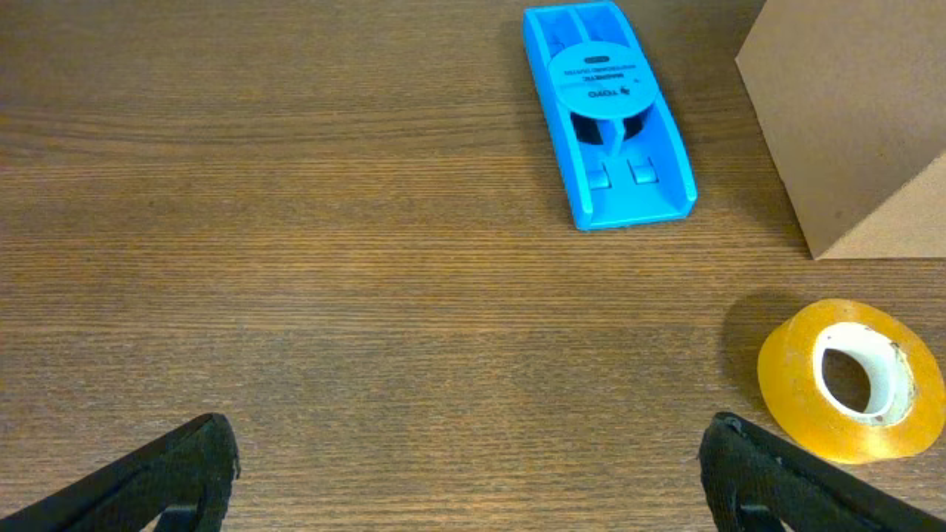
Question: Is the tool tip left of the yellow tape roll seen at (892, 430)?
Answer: yep

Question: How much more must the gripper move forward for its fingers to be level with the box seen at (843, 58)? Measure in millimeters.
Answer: 142 mm

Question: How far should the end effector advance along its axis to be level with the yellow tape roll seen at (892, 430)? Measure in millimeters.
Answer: 48 mm

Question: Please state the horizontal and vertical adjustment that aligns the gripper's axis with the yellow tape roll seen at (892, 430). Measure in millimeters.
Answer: 141 mm right, 47 mm down

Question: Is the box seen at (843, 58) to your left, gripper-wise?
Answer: nope

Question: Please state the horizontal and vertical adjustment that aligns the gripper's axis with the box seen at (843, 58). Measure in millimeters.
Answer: 152 mm right, 64 mm up

